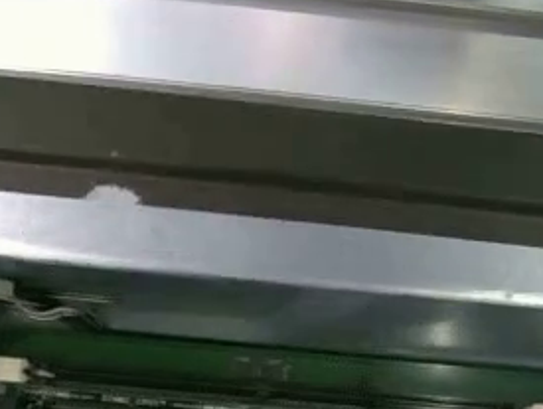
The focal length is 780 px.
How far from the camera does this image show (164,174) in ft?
0.27

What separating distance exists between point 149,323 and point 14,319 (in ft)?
0.12

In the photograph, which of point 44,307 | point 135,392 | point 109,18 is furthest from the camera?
point 109,18

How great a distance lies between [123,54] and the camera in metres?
0.26

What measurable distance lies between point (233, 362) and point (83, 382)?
44 millimetres

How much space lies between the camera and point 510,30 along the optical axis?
0.962 ft

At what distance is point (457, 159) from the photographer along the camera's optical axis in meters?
0.09

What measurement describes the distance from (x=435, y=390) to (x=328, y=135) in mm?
166

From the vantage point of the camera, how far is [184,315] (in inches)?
8.33

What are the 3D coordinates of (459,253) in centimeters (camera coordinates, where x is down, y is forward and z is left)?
(0.5, 8.5, -1.9)

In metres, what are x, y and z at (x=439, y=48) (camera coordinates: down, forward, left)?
(-0.053, 0.286, -0.057)

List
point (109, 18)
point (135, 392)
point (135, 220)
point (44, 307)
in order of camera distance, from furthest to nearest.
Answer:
1. point (109, 18)
2. point (135, 392)
3. point (44, 307)
4. point (135, 220)

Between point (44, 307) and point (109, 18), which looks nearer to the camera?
point (44, 307)

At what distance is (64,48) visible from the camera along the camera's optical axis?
25.6 centimetres

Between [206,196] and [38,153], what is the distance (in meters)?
0.02

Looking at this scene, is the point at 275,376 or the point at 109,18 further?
the point at 109,18

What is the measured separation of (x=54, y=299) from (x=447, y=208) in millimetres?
138

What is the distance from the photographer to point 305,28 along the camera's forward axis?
0.28 metres

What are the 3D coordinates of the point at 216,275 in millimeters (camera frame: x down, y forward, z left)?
(7, 80, 6)

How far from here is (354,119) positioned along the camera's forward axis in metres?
0.09

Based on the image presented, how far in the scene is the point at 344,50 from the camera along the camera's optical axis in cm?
27.9

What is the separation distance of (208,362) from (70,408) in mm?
42

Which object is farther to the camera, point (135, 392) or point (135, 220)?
point (135, 392)
